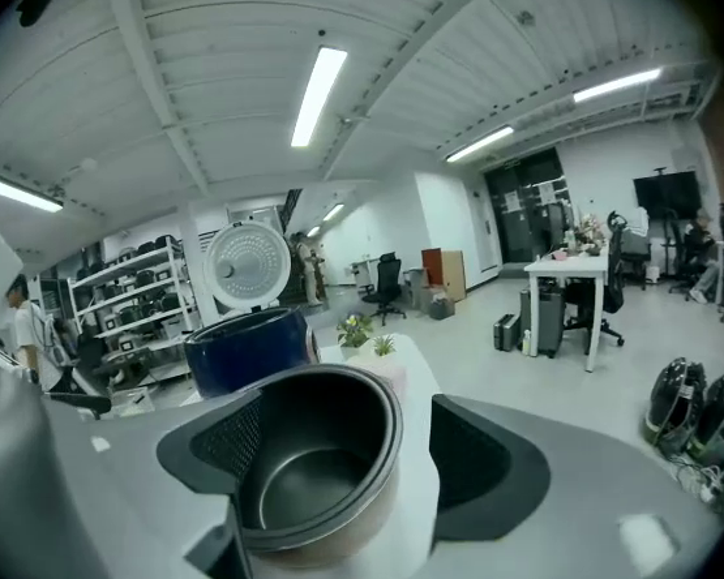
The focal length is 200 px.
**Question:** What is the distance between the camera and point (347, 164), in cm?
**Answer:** 324.2

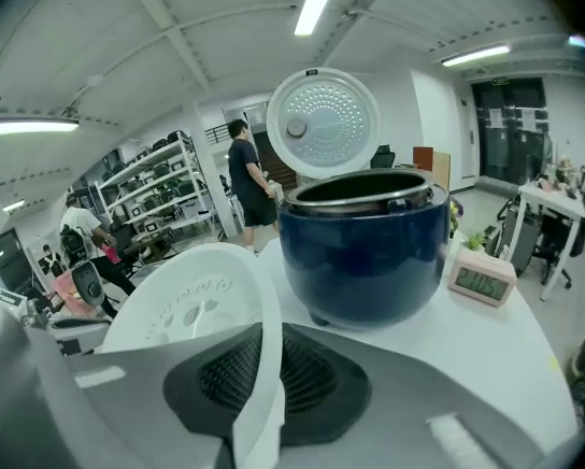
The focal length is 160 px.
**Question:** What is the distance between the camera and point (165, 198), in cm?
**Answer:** 231.0

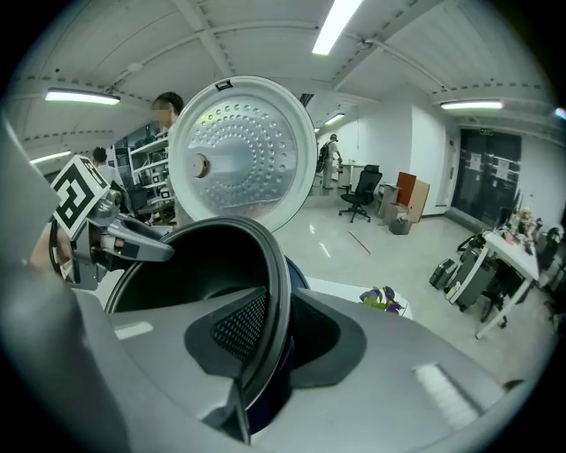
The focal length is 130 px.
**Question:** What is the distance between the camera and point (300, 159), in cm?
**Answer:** 17.4

